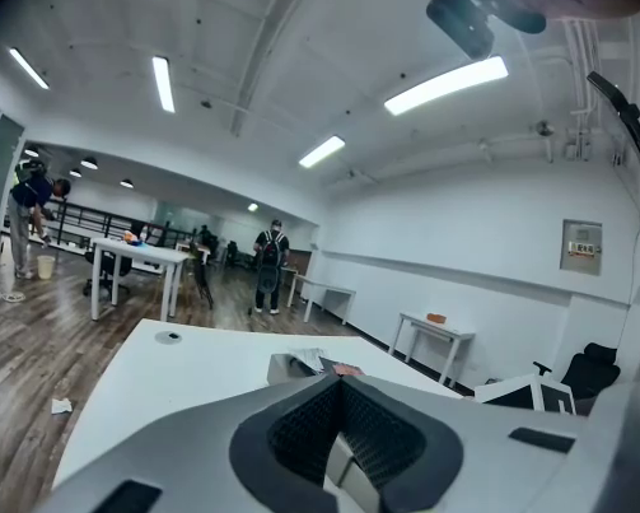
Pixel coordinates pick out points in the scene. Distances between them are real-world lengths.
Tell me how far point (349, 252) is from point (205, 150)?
12.420 feet

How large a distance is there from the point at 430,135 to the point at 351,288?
3067 millimetres

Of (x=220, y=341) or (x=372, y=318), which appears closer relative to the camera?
(x=220, y=341)

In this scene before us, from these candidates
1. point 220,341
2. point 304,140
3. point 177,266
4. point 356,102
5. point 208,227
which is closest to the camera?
point 220,341

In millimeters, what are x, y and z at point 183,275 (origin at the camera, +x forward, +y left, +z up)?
(3862, 3042, -352)

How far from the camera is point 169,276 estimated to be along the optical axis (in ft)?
5.063

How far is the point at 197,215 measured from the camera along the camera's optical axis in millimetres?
4619

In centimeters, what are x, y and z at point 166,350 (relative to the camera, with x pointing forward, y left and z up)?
(32.5, 33.4, -18.8)

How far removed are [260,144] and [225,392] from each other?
4943 mm

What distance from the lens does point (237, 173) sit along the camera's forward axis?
4049 millimetres

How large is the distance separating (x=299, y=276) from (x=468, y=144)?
3721mm

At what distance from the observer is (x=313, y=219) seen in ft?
16.722

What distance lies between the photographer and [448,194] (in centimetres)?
252.3

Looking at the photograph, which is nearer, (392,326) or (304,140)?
(392,326)

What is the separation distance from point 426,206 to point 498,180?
1.135 meters

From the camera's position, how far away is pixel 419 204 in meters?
2.942

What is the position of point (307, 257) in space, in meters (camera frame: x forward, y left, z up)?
(5.276, 0.350, -0.031)

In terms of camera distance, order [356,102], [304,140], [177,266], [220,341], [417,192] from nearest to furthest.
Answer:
[220,341] → [177,266] → [356,102] → [417,192] → [304,140]

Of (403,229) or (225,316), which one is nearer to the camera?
(225,316)

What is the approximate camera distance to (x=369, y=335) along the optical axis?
10.351 ft

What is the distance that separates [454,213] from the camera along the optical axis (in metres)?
2.379

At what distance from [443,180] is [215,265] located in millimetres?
5690

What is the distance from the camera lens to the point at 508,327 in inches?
58.50
